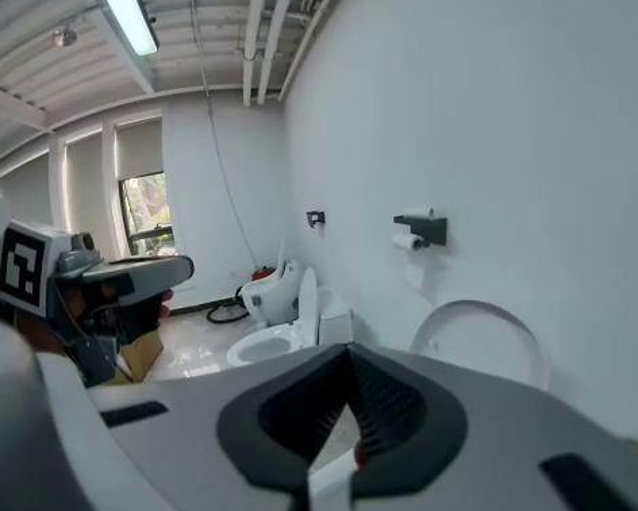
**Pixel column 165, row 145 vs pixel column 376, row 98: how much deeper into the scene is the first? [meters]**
1.38 m

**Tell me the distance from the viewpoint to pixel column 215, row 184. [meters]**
2.40 m

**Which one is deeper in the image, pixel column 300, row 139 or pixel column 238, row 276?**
Pixel column 238, row 276

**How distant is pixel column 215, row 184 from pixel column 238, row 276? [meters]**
1.22 m

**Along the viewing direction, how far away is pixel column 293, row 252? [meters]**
2.79 m

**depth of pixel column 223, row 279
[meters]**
2.63 m

